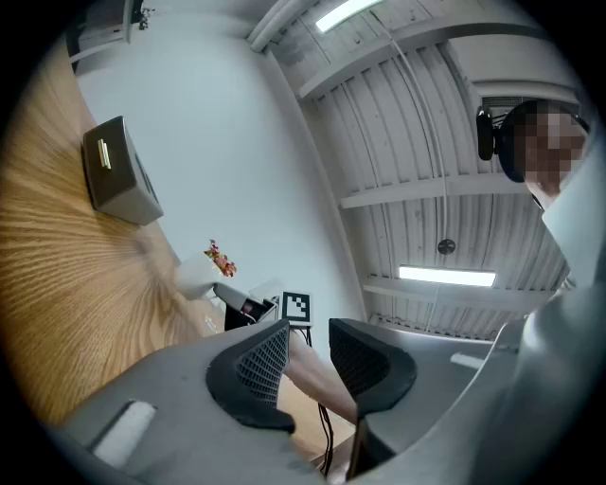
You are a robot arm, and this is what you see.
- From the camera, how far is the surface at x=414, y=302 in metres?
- I'd estimate 2.23 meters.
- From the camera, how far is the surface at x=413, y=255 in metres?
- I'd estimate 1.93 meters.
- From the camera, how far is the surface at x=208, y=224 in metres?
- I'd estimate 1.06 meters.
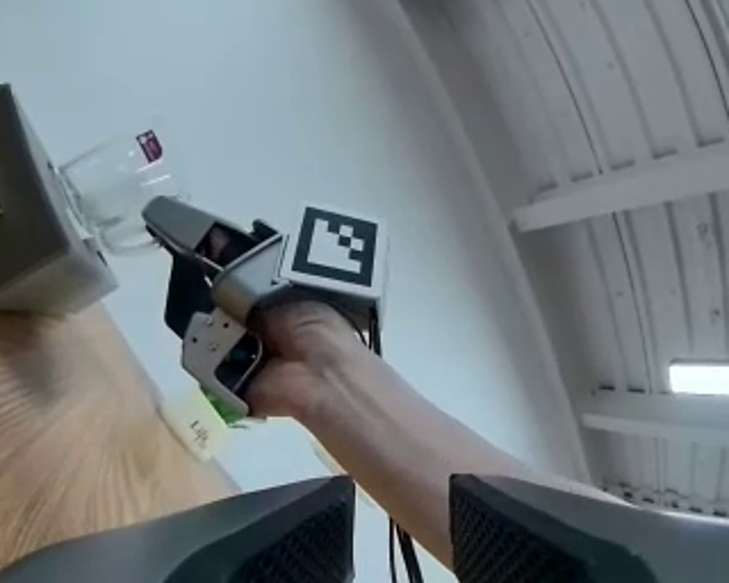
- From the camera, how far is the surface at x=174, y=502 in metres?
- I'd estimate 0.28 meters.
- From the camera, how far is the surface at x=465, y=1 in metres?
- I'd estimate 1.66 meters.
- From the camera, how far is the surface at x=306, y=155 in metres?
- I'd estimate 1.43 meters.
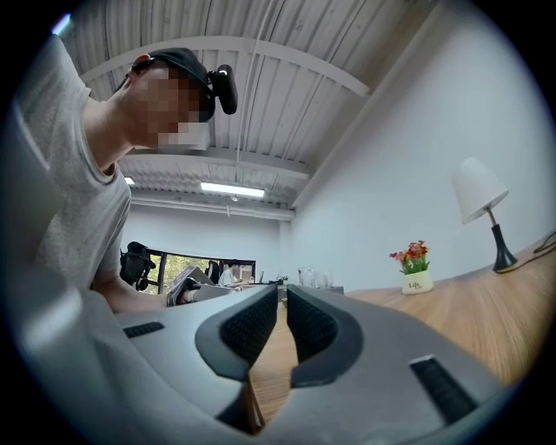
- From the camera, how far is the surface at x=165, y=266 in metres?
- I'd estimate 2.93 meters.
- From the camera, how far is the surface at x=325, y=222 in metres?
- I'd estimate 2.09 meters.
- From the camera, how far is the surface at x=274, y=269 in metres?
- I'd estimate 3.48 meters.
